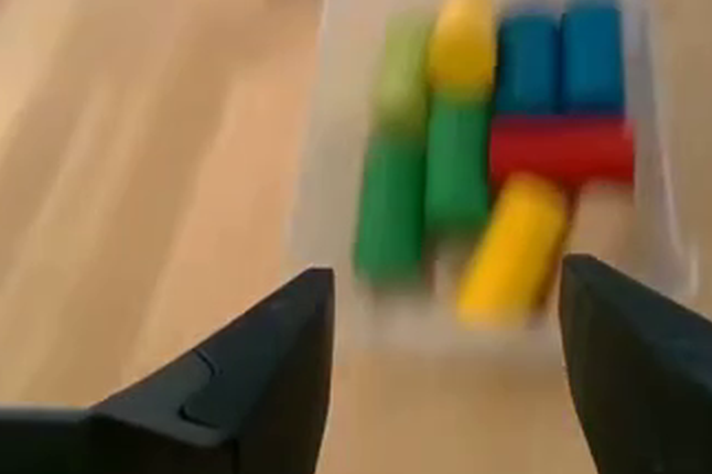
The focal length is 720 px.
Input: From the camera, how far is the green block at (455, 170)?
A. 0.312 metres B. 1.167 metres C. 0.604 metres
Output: A
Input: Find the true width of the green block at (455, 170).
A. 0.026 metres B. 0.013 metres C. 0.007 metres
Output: A
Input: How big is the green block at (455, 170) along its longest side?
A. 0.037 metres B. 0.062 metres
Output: B
